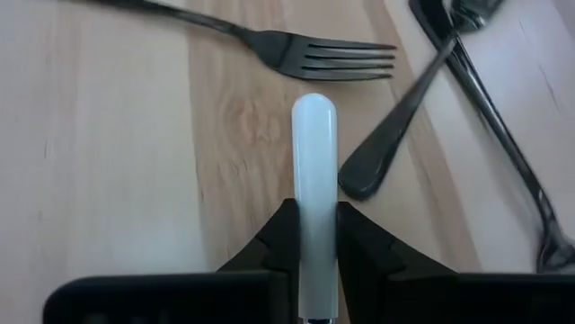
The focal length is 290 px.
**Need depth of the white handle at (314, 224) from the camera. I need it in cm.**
9.1 cm

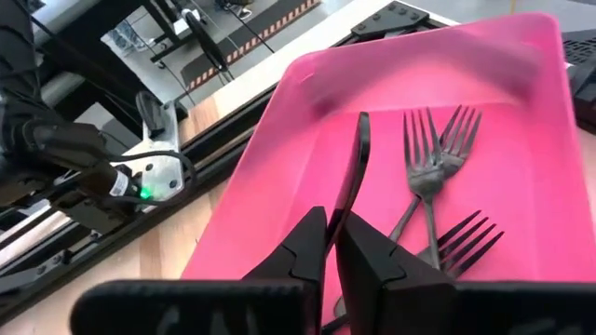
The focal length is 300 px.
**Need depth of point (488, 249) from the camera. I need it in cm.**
17.5 cm

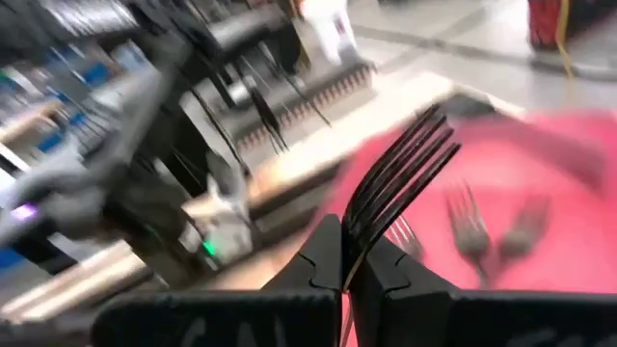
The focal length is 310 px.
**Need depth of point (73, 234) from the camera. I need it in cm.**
26.0 cm

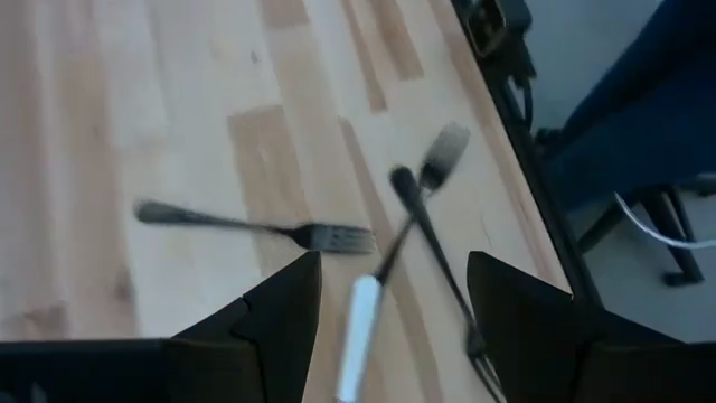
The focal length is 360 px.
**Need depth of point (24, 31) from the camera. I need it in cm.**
29.3 cm

